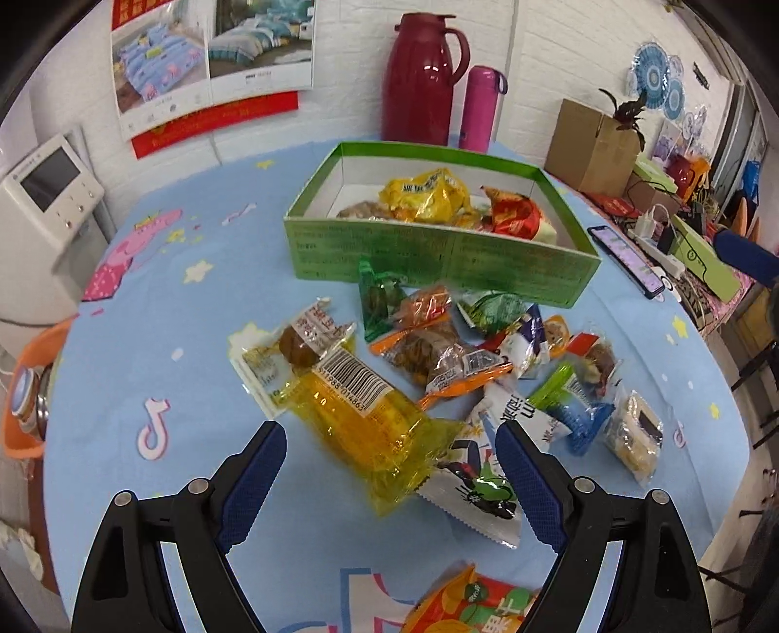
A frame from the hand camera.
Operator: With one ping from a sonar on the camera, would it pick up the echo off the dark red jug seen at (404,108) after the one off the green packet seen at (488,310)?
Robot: yes
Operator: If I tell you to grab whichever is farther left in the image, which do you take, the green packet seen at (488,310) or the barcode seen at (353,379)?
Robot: the barcode
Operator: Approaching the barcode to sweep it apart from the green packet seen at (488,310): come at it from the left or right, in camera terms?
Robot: right
